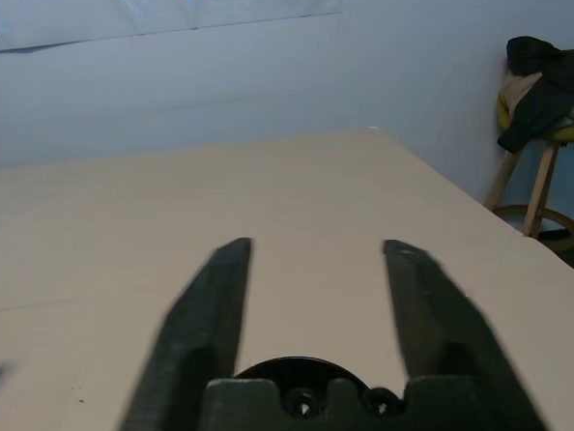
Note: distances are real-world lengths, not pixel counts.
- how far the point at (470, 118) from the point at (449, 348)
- about 1.64 m
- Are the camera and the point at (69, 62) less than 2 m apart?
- yep
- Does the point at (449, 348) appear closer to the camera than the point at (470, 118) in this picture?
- yep
